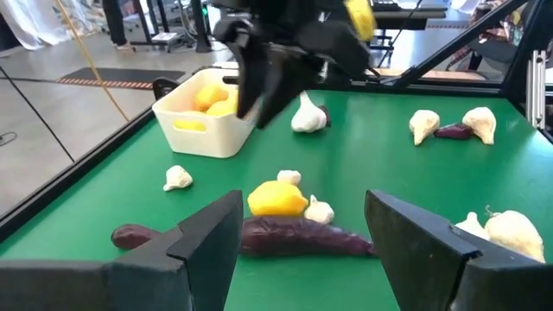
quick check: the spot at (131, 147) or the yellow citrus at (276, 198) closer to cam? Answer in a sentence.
Comparing the spot at (131, 147) with the yellow citrus at (276, 198), the nearer to the camera is the yellow citrus at (276, 198).

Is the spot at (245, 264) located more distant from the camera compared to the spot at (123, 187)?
nope

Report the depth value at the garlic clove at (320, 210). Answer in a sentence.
Seen from the camera, the garlic clove at (320, 210) lies at a depth of 33.5cm.

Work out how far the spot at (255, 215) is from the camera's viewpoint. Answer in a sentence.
Looking through the camera, the spot at (255, 215) is about 31.6cm away.

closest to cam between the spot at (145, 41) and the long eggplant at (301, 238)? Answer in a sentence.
Depth-wise, of the spot at (145, 41) and the long eggplant at (301, 238), the nearer is the long eggplant at (301, 238).

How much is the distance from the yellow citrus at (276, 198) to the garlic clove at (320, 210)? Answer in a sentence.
distance from the yellow citrus at (276, 198) to the garlic clove at (320, 210) is roughly 5.4cm

